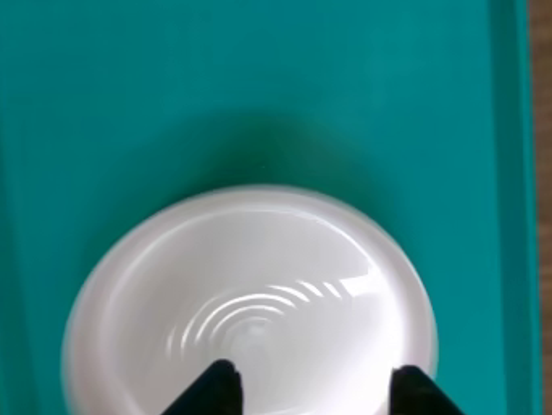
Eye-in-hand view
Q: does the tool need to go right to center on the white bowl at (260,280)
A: nope
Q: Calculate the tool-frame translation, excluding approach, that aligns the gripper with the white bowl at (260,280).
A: 3.2 centimeters to the left and 9.5 centimeters down
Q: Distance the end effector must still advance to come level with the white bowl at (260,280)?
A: 17.3 centimeters
